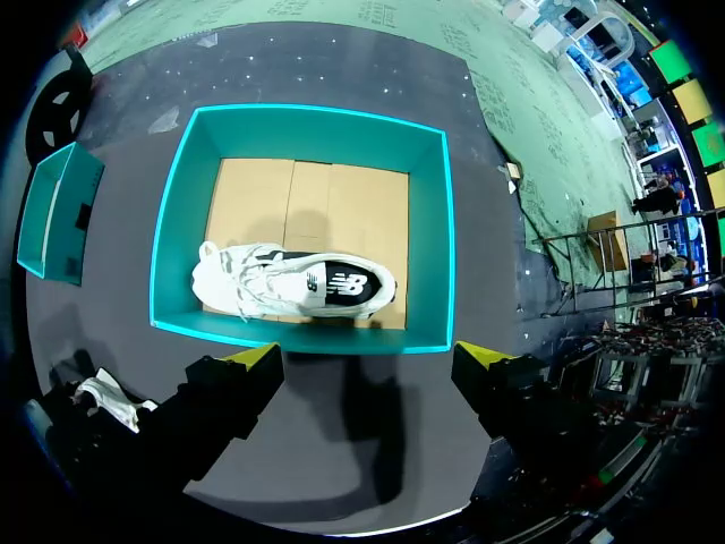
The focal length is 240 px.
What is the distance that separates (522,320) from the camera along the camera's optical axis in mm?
1413

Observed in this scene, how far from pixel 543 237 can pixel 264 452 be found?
2051 millimetres

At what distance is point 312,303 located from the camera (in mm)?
276

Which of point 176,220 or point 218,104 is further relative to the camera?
point 218,104

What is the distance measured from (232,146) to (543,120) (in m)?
3.056

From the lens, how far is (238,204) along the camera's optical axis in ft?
1.172

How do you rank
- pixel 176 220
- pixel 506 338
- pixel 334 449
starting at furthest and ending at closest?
pixel 506 338 → pixel 334 449 → pixel 176 220

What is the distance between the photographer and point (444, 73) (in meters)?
1.513

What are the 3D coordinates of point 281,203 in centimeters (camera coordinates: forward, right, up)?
(37.5, -14.4, 9.6)

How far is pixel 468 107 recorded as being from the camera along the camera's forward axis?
1509 millimetres

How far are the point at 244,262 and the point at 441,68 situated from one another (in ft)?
7.297

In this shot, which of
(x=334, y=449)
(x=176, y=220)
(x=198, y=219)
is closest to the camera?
(x=176, y=220)

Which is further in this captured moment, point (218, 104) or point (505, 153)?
point (505, 153)

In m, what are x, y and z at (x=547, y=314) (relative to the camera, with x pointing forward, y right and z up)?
(1.470, 1.414, -0.420)

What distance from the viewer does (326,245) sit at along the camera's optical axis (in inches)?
15.22

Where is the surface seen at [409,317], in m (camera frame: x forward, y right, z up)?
(0.390, 0.069, -0.095)

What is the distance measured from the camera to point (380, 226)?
0.411m

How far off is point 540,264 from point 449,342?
5.754 ft

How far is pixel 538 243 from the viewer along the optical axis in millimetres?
1508

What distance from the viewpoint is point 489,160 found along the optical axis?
4.844 ft

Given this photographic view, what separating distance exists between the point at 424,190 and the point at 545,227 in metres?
1.794

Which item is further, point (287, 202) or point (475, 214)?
point (475, 214)

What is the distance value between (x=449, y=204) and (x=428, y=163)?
99mm
